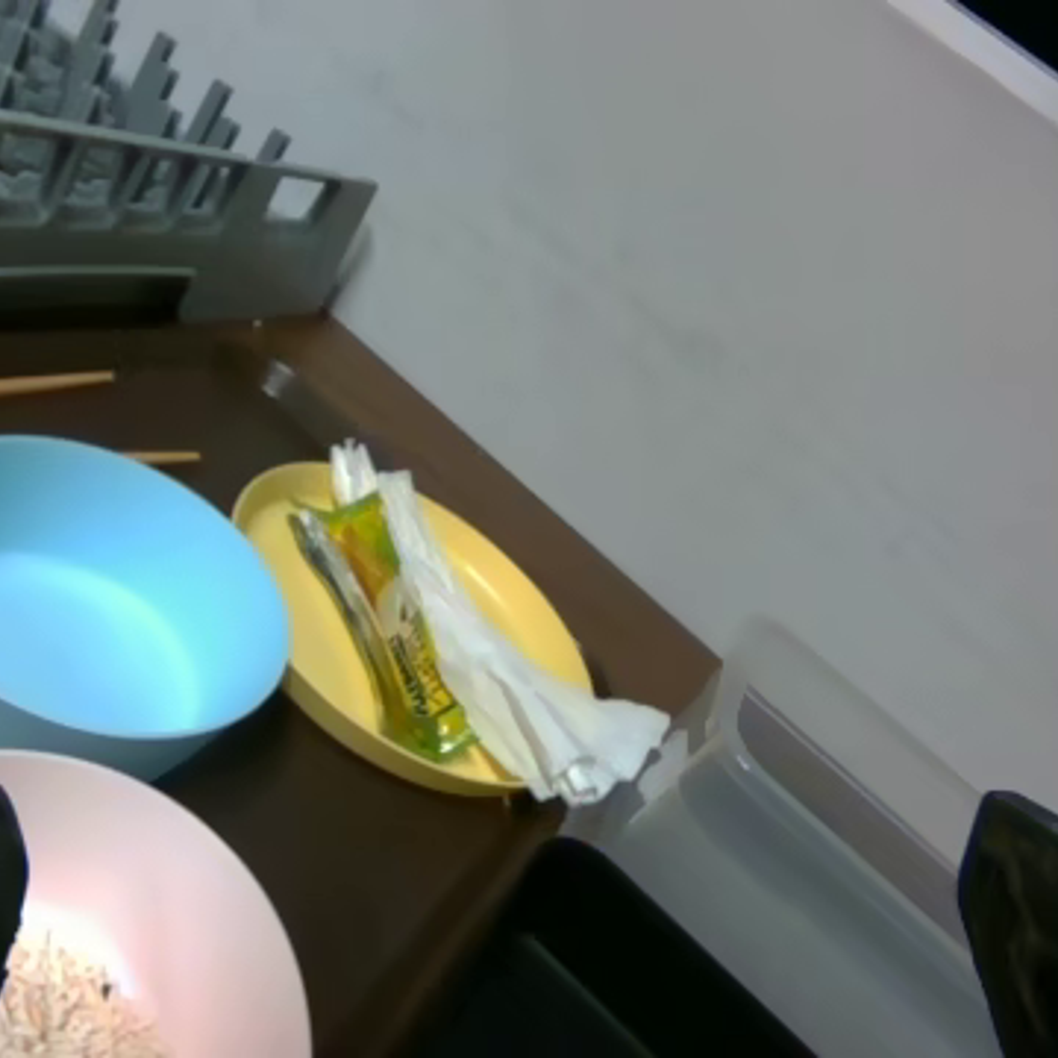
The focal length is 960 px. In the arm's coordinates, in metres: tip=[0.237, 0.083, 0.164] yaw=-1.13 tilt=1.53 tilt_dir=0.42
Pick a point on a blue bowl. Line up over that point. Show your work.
Blue bowl: at (72, 601)
Spot straight below the gripper: below the image
Offset right in the image ≈ -0.068 m
Offset up in the image ≈ 0.207 m
Image right, in the arm's axes = (cos(yaw), sin(yaw)) = (cos(-1.13), sin(-1.13)) = (0.427, -0.904)
Image up, in the arm's axes = (-sin(yaw), cos(yaw)) = (0.904, 0.427)
Move = offset right · image right + offset up · image up = -0.068 · (0.427, -0.904) + 0.207 · (0.904, 0.427) = (0.158, 0.150) m
Target = tip + move = (0.237, 0.083) + (0.158, 0.150) = (0.395, 0.233) m
Distance to move = √(0.158² + 0.150²) = 0.218 m
Lined up before the move (within 0.02 m)? 0.218 ≥ 0.02, so no
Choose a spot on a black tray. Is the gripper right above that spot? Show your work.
Black tray: at (636, 985)
Spot straight below the gripper: below the image
Offset right in the image ≈ 0.160 m
Offset up in the image ≈ 0.151 m
Image right, in the arm's axes = (cos(yaw), sin(yaw)) = (cos(-1.13), sin(-1.13)) = (0.427, -0.904)
Image up, in the arm's axes = (-sin(yaw), cos(yaw)) = (0.904, 0.427)
Move = offset right · image right + offset up · image up = 0.160 · (0.427, -0.904) + 0.151 · (0.904, 0.427) = (0.205, -0.080) m
Target = tip + move = (0.237, 0.083) + (0.205, -0.080) = (0.442, 0.003) m
Distance to move = √(0.205² + (-0.080)²) = 0.220 m
Lined up (within 0.02 m)? 0.220 ≥ 0.02, so no
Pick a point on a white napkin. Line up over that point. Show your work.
White napkin: at (518, 700)
Spot straight below the gripper: below the image
Offset right in the image ≈ 0.101 m
Offset up in the image ≈ 0.247 m
Image right, in the arm's axes = (cos(yaw), sin(yaw)) = (cos(-1.13), sin(-1.13)) = (0.427, -0.904)
Image up, in the arm's axes = (-sin(yaw), cos(yaw)) = (0.904, 0.427)
Move = offset right · image right + offset up · image up = 0.101 · (0.427, -0.904) + 0.247 · (0.904, 0.427) = (0.266, 0.014) m
Target = tip + move = (0.237, 0.083) + (0.266, 0.014) = (0.503, 0.097) m
Distance to move = √(0.266² + 0.014²) = 0.266 m
Lined up before the move (within 0.02 m)? 0.266 ≥ 0.02, so no
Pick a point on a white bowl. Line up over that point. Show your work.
White bowl: at (139, 886)
Spot straight below the gripper: below the image
Offset right in the image ≈ -0.013 m
Offset up in the image ≈ 0.100 m
Image right, in the arm's axes = (cos(yaw), sin(yaw)) = (cos(-1.13), sin(-1.13)) = (0.427, -0.904)
Image up, in the arm's axes = (-sin(yaw), cos(yaw)) = (0.904, 0.427)
Move = offset right · image right + offset up · image up = -0.013 · (0.427, -0.904) + 0.100 · (0.904, 0.427) = (0.085, 0.054) m
Target = tip + move = (0.237, 0.083) + (0.085, 0.054) = (0.322, 0.137) m
Distance to move = √(0.085² + 0.054²) = 0.101 m
Lined up before the move (within 0.02 m)? 0.101 ≥ 0.02, so no
